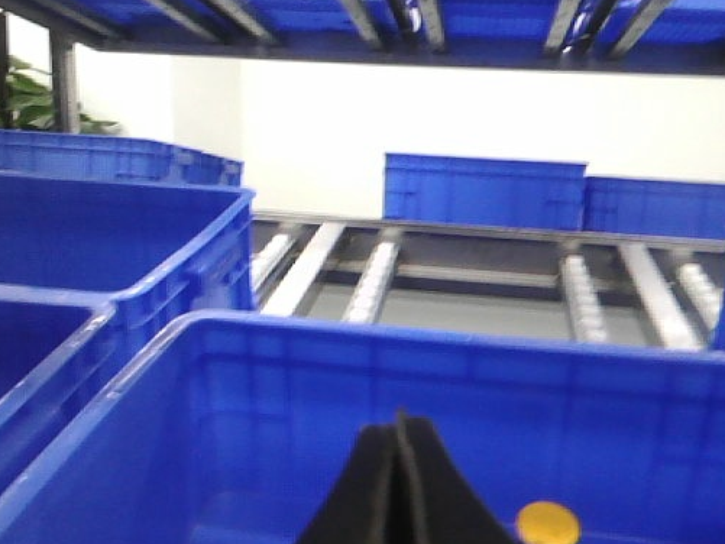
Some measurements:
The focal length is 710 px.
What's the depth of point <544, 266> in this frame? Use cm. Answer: 112.3 cm.
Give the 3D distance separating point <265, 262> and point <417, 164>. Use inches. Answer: 20.0 in.
